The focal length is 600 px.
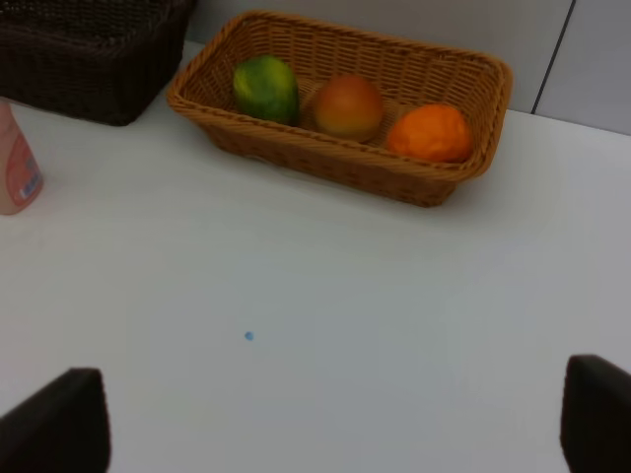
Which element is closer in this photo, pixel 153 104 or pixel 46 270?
pixel 46 270

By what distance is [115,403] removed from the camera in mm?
396

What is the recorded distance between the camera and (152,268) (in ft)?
1.549

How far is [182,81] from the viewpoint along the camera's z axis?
0.532 metres

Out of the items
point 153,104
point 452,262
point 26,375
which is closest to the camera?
point 26,375

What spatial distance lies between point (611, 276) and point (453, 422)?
7.83 inches

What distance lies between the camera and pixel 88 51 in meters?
0.504

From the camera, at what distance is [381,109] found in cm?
57.1

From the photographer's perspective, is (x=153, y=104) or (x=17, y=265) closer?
(x=17, y=265)

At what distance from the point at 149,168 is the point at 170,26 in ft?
0.444

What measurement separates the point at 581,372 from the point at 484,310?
0.364 meters

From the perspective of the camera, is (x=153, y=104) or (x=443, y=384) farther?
(x=153, y=104)

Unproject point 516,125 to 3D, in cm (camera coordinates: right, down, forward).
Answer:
(20.3, -11.6, 62.3)

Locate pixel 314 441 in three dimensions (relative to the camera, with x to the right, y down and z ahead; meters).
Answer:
(-0.003, 0.130, 0.387)

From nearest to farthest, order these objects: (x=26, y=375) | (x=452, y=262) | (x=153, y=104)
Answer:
(x=26, y=375), (x=452, y=262), (x=153, y=104)

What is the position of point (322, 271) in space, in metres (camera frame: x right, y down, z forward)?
(0.003, 0.027, 0.481)

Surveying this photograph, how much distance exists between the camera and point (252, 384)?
1.348 feet

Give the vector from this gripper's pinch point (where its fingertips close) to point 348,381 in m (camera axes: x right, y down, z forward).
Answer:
(0.018, 0.070, 0.296)

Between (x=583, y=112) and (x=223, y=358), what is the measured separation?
435mm

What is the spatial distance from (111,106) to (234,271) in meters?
0.210

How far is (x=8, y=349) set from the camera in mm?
418

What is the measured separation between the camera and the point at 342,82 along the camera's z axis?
21.99 inches

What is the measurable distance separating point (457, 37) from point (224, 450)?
0.437 m

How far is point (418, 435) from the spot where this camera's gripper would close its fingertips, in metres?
0.297

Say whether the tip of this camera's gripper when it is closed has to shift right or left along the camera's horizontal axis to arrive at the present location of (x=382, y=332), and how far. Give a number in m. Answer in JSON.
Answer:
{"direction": "right", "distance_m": 0.044}

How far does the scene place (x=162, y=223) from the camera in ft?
1.653

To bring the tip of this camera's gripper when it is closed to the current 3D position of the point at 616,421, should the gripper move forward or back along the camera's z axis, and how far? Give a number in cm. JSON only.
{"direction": "back", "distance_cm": 2.1}
